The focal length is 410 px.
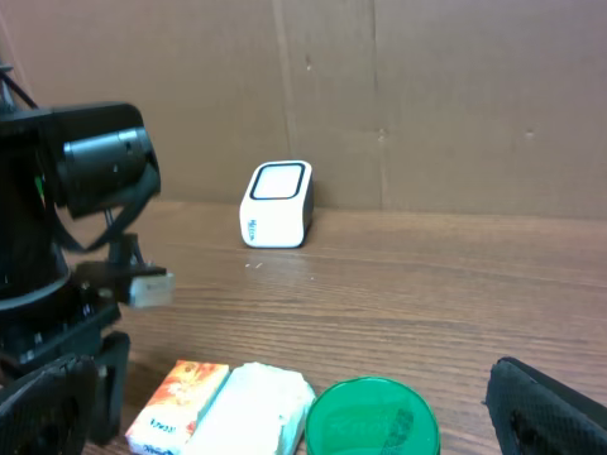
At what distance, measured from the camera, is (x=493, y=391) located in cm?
9.4

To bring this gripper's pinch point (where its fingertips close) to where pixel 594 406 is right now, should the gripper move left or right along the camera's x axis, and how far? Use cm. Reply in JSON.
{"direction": "right", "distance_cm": 5.1}

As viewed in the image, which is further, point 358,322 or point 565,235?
point 565,235

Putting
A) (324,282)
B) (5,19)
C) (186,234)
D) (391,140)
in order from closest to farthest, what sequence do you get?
(324,282) → (391,140) → (186,234) → (5,19)

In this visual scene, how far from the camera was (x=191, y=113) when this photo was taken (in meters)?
0.71

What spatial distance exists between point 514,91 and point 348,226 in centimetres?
27.4

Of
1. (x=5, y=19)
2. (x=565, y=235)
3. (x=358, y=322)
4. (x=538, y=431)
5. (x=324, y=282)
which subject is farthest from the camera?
(x=5, y=19)

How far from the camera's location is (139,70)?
72.3 cm

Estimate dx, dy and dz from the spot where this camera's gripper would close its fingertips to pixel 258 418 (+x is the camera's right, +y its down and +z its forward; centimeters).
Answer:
(-2.9, 9.8, 18.7)

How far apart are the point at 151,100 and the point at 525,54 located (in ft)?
1.97

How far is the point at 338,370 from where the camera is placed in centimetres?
35.1

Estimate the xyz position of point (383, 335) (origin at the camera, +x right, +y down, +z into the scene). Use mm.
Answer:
(75, 101, 384)

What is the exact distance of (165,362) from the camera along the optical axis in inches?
15.06

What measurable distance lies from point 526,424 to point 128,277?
0.916 feet

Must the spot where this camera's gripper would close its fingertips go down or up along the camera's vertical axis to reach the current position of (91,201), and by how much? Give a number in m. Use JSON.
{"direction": "up", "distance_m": 0.050}

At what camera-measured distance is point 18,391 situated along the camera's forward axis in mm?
71

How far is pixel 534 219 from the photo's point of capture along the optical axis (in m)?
0.56

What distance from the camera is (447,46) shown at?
1.697ft

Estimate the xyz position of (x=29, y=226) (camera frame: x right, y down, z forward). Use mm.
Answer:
(-161, 0, 235)

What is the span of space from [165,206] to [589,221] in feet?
2.24

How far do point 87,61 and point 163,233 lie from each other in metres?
0.39

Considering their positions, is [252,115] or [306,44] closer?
[306,44]

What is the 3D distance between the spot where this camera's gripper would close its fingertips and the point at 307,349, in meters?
0.29

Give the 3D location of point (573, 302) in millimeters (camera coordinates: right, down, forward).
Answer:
(258, 72, 396)

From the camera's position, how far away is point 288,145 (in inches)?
26.01

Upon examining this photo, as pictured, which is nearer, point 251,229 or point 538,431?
point 538,431

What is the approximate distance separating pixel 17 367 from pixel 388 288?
0.34 meters
